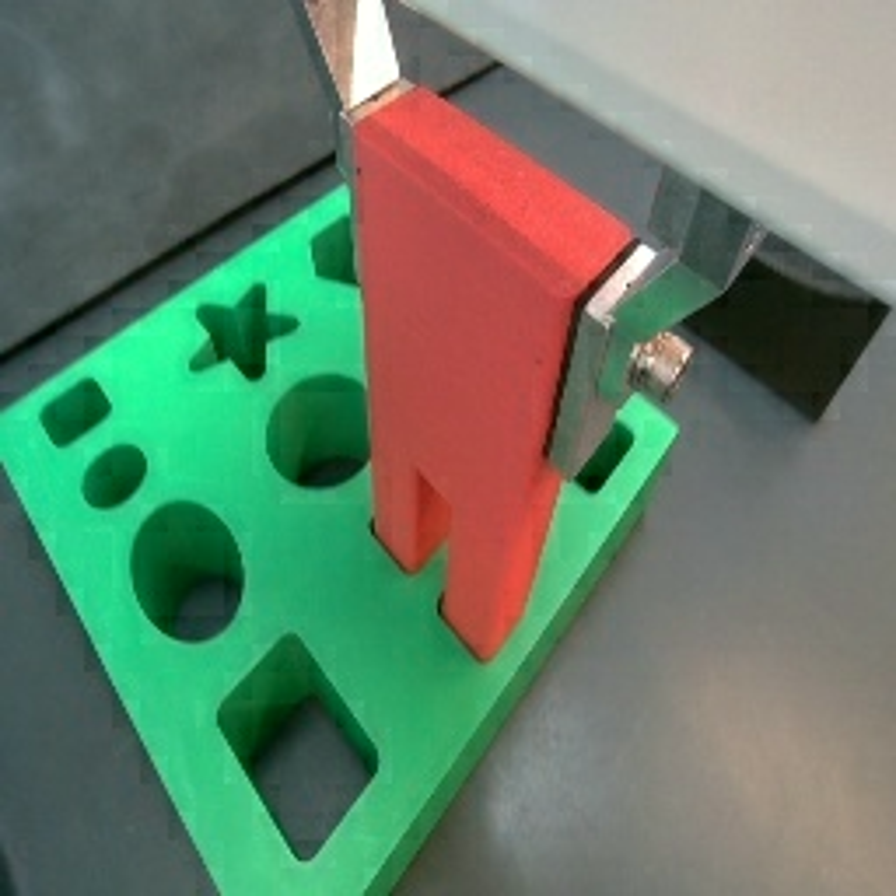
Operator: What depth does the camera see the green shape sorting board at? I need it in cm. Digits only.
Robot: 23.8
